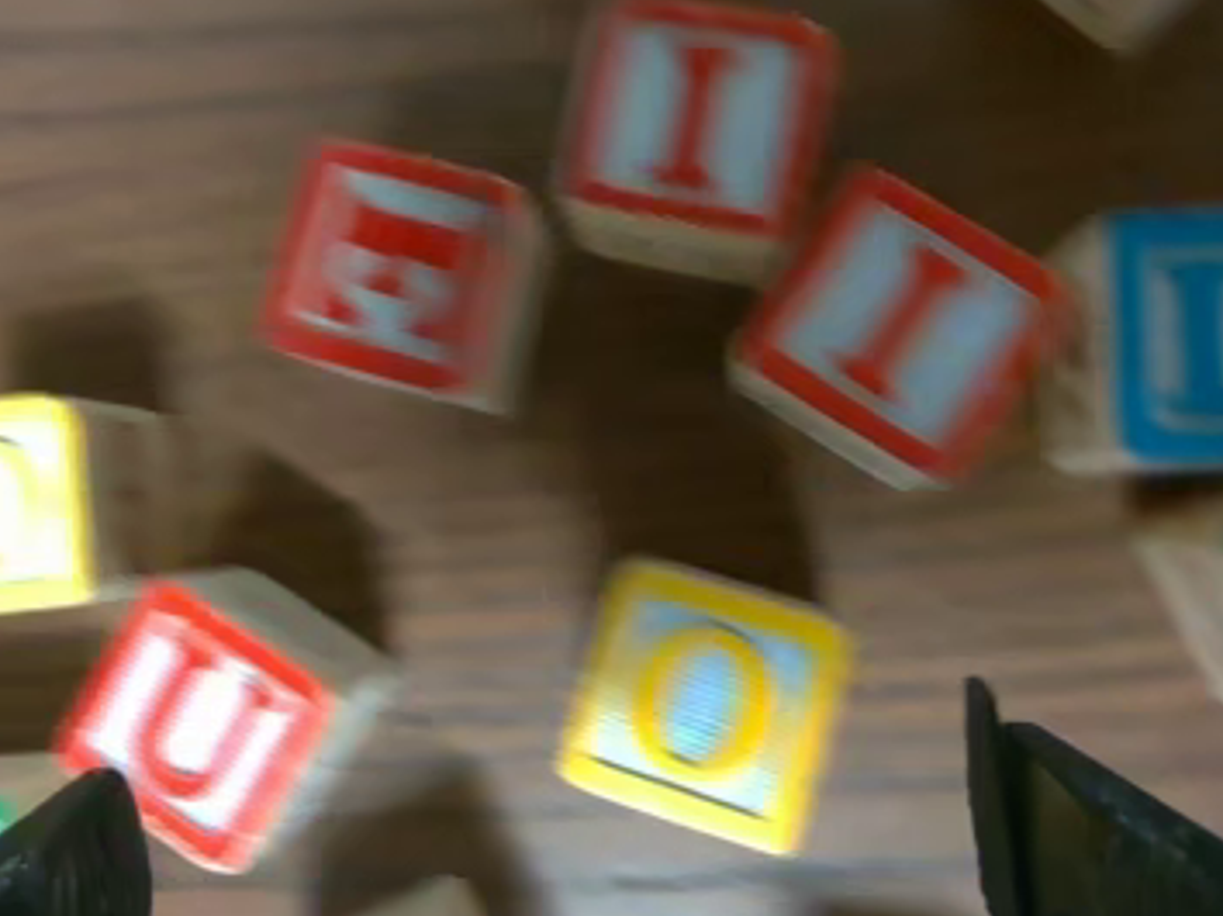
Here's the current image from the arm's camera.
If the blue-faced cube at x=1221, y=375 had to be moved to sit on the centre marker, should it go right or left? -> Left.
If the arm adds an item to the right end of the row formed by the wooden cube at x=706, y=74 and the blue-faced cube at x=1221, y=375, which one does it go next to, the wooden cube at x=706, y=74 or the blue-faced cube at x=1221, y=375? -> The blue-faced cube.
